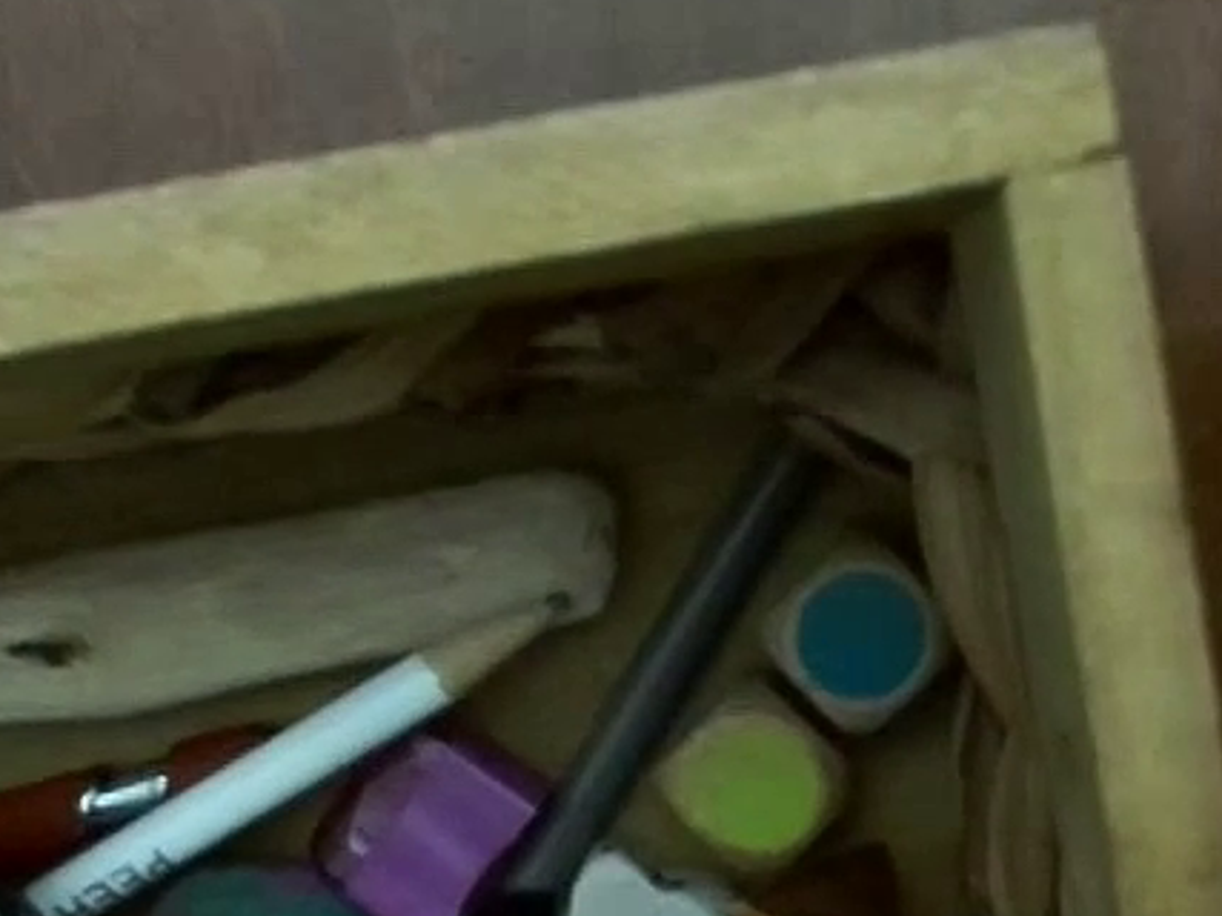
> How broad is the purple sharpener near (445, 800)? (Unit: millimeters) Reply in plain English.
About 20 mm.
